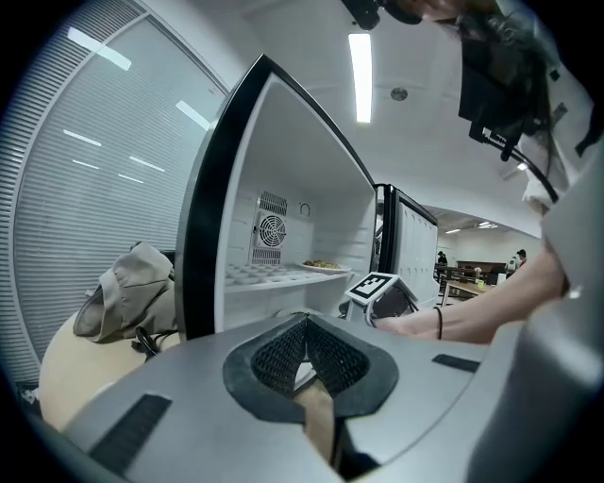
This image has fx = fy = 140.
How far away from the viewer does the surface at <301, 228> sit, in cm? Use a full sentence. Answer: The surface at <301, 228> is at a depth of 45.6 cm.
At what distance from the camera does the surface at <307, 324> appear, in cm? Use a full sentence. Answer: From the lens, the surface at <307, 324> is about 9.8 cm away.
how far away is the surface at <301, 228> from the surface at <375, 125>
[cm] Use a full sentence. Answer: The actual distance between the surface at <375, 125> and the surface at <301, 228> is close to 326.0 cm.
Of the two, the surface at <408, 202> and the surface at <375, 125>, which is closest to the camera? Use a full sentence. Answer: Weighing the surface at <408, 202> against the surface at <375, 125> for camera distance, the nearer is the surface at <408, 202>.
